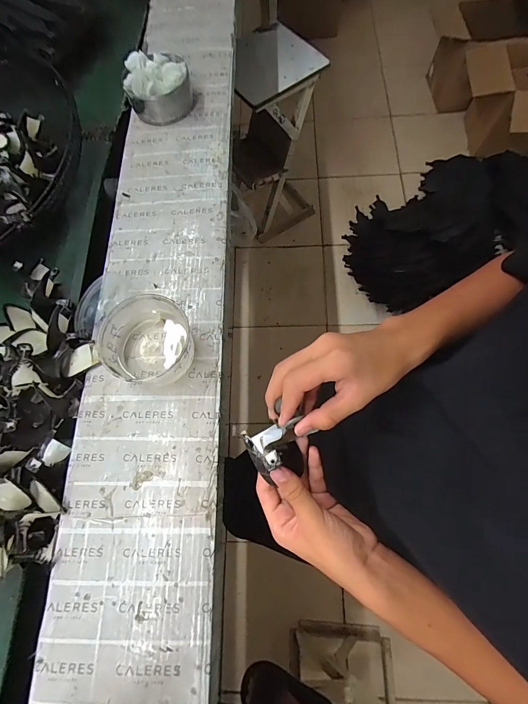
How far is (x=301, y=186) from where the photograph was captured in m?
1.75

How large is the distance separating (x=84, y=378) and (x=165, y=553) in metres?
0.26

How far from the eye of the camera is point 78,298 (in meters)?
0.55

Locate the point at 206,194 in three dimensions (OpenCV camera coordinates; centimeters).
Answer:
(-9.9, -27.3, 57.6)

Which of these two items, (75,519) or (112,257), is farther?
(112,257)

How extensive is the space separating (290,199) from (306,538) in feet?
5.07

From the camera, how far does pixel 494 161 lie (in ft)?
4.90

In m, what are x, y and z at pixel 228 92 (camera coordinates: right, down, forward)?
(-0.071, -0.525, 0.672)

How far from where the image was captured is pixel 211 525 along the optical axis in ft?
1.33

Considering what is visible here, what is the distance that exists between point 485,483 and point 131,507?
0.38 metres

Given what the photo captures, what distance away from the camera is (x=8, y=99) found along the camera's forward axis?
0.67m

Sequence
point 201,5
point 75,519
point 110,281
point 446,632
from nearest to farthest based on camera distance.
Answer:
point 446,632 < point 75,519 < point 110,281 < point 201,5

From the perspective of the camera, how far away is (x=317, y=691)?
770 mm

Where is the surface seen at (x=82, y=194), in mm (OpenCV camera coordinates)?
(-324, -282, 593)

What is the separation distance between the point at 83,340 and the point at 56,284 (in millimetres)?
139

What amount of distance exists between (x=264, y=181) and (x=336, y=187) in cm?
52.9

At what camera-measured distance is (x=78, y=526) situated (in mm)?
414

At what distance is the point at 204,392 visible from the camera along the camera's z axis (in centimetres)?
46.1

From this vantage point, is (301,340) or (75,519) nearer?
(75,519)

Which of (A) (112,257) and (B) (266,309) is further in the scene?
(B) (266,309)

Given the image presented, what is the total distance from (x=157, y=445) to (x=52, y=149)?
548mm

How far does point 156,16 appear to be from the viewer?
773 mm

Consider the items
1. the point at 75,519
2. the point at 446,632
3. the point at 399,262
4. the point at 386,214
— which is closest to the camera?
the point at 446,632
